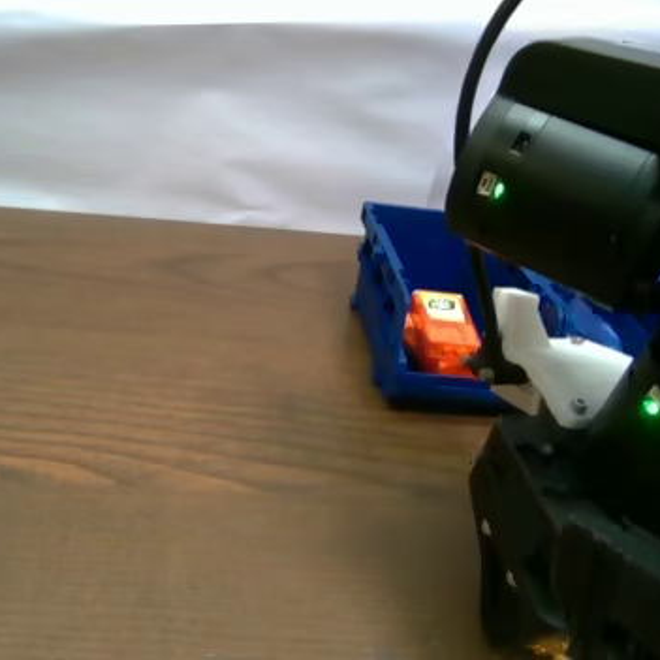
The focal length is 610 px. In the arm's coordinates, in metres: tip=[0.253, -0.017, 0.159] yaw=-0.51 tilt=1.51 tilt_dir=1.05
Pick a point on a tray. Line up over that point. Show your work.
Tray: pixel (384, 305)
Spot straight below the gripper: below the image
Error right in the image ~ 0.088 m
Error up in the image ~ 0.309 m
Image right, in the arm's axes = (cos(yaw), sin(yaw)) = (cos(-0.51), sin(-0.51)) = (0.873, -0.488)
Image up, in the arm's axes = (-sin(yaw), cos(yaw)) = (0.488, 0.873)
Move = error right * image right + error up * image up = 0.088 * (0.873, -0.488) + 0.309 * (0.488, 0.873) = (0.228, 0.227) m
New position = tip + move = (0.253, -0.017) + (0.228, 0.227) = (0.481, 0.210) m
Distance to move = sqrt(0.228**2 + 0.227**2) = 0.322 m
Already lined up (within 0.02 m)? 0.322 >= 0.02, so no
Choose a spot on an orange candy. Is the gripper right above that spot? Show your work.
Orange candy: pixel (440, 331)
Spot straight below the gripper: below the image
Error right in the image ~ 0.121 m
Error up in the image ~ 0.280 m
Image right, in the arm's axes = (cos(yaw), sin(yaw)) = (cos(-0.51), sin(-0.51)) = (0.873, -0.488)
Image up, in the arm's axes = (-sin(yaw), cos(yaw)) = (0.488, 0.873)
Move = error right * image right + error up * image up = 0.121 * (0.873, -0.488) + 0.280 * (0.488, 0.873) = (0.242, 0.185) m
New position = tip + move = (0.253, -0.017) + (0.242, 0.185) = (0.495, 0.168) m
Distance to move = sqrt(0.242**2 + 0.185**2) = 0.305 m
Lined up (within 0.02 m)? 0.305 >= 0.02, so no
